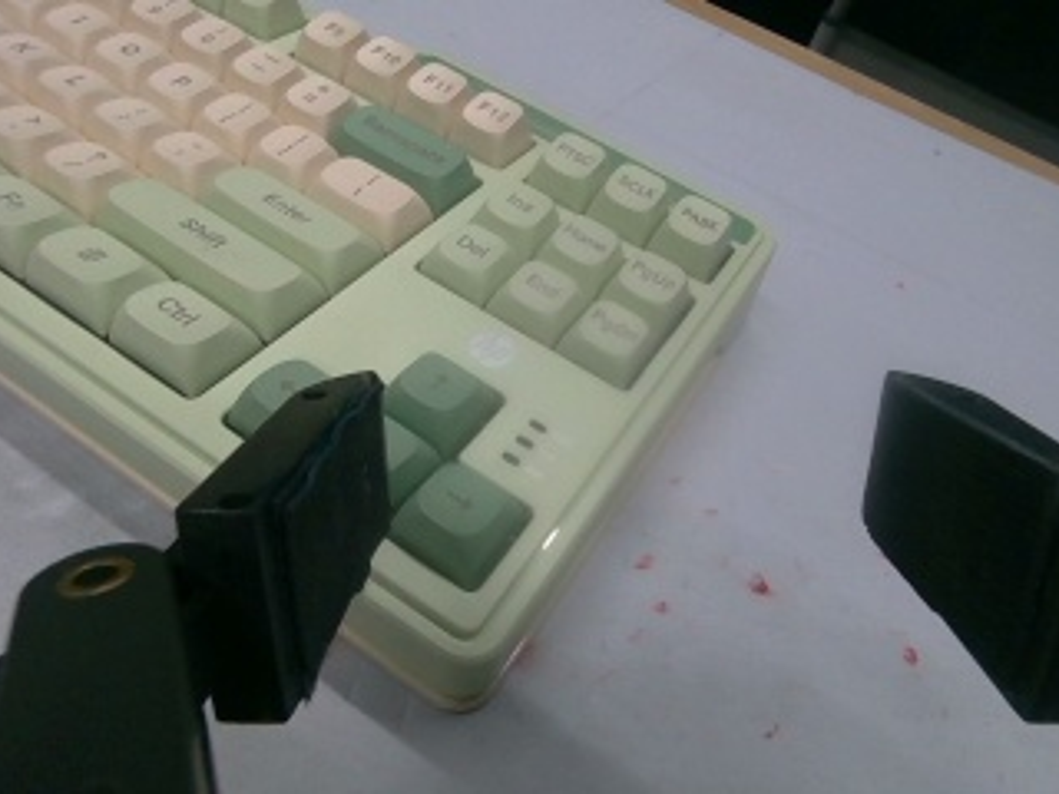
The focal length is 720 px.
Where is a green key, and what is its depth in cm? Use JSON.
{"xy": [385, 140], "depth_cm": 18.3}
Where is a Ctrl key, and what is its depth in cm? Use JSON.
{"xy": [177, 332], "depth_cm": 13.5}
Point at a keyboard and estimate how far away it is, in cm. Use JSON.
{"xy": [220, 206], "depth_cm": 16.3}
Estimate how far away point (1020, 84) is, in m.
1.389
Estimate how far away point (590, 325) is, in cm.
16.0
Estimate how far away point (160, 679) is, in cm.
5.2
